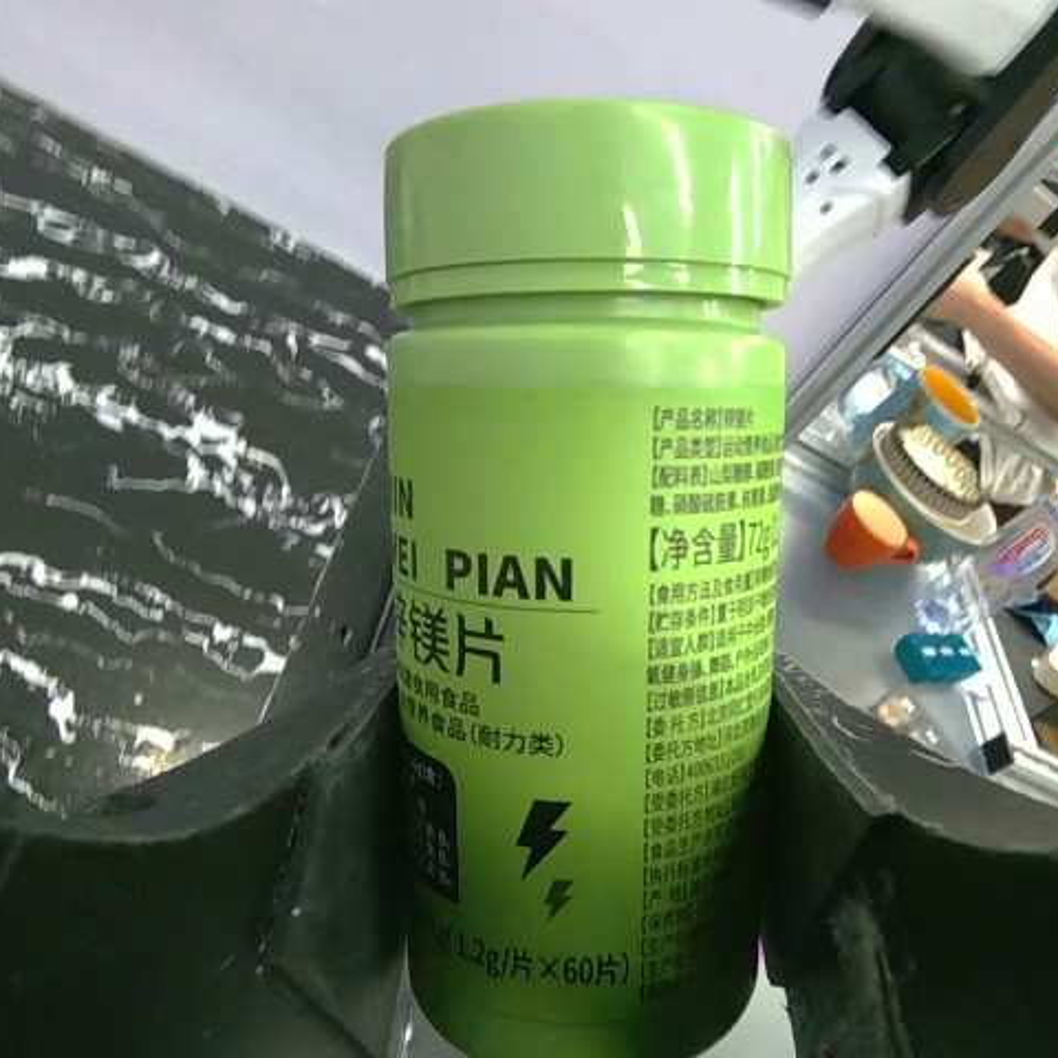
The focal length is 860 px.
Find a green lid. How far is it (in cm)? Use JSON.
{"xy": [558, 192], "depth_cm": 8.2}
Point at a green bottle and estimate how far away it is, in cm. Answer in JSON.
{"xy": [587, 252], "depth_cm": 8.3}
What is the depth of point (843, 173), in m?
0.43
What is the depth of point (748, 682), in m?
0.10
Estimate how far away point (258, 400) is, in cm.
54.6
